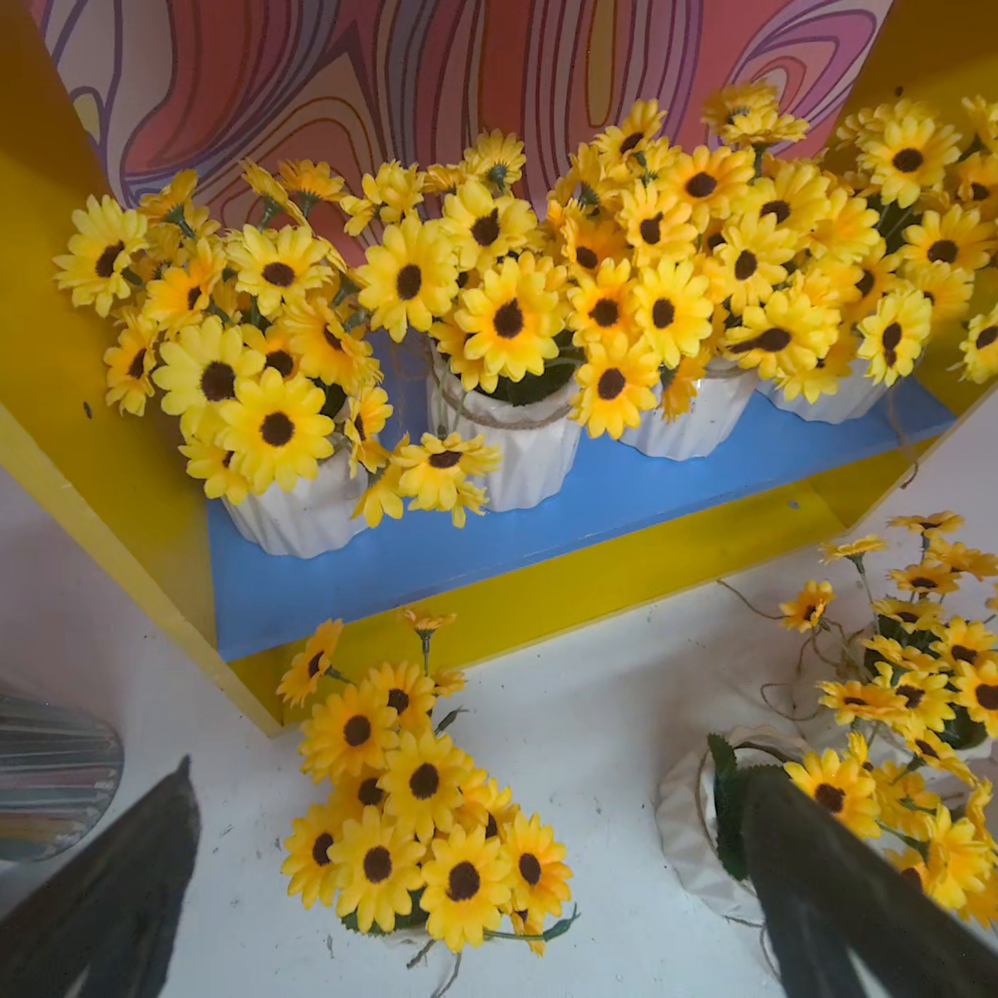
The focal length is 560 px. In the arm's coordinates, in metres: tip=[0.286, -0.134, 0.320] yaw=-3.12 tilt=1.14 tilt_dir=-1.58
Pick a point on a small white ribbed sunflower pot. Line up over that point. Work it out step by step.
Small white ribbed sunflower pot: at (855, 403)
Where the gripper would land: (448, 896)
Error right in the picture ≈ 0.259 m
Error up in the picture ≈ 0.245 m
Picture right, in the arm's axes = (cos(yaw), sin(yaw)) = (cos(-3.12), sin(-3.12)) = (-1.000, -0.022)
Picture up, in the arm's axes = (-sin(yaw), cos(yaw)) = (0.022, -1.000)
Move = error right * picture right + error up * picture up = 0.259 * (-1.000, -0.022) + 0.245 * (0.022, -1.000) = (-0.254, -0.251) m
New position = tip + move = (0.286, -0.134) + (-0.254, -0.251) = (0.032, -0.385) m
Distance to move = sqrt((-0.254)^2 + (-0.251)^2) = 0.357 m
Lined up before the move (within 0.02 m)? 0.357 >= 0.02, so no
